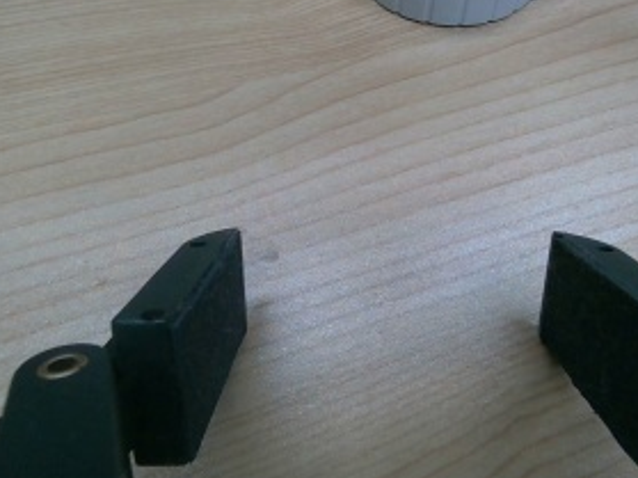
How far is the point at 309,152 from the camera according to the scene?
12.9cm

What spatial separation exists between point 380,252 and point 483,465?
48 mm

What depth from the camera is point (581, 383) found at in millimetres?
78

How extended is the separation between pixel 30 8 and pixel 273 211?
0.375ft

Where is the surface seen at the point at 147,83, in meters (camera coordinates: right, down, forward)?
(-0.049, -0.045, 0.144)

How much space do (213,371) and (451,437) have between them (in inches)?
1.90

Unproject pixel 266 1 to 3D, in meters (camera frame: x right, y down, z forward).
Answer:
(-0.017, -0.077, 0.161)

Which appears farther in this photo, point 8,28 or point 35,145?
point 8,28

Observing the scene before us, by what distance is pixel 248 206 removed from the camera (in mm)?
122

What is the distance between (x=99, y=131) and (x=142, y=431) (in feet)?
0.310

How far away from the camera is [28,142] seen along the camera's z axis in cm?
13.4

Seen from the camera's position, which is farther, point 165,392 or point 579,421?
point 579,421

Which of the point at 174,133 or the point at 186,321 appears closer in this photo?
the point at 186,321

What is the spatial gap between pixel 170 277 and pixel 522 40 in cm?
13.1

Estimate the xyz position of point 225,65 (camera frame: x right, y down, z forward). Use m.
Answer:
(-0.027, -0.051, 0.147)

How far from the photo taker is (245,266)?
0.373 feet

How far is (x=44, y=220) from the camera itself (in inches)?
4.79

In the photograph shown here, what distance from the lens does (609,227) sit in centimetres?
11.5

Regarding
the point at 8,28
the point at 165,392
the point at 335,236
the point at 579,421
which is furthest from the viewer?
the point at 8,28

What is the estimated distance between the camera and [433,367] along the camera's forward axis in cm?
10.0

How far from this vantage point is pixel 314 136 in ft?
0.433

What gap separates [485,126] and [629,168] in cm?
3.8

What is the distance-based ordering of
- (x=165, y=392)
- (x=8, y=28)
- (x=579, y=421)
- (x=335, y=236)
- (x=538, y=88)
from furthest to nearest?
(x=8, y=28), (x=538, y=88), (x=335, y=236), (x=579, y=421), (x=165, y=392)
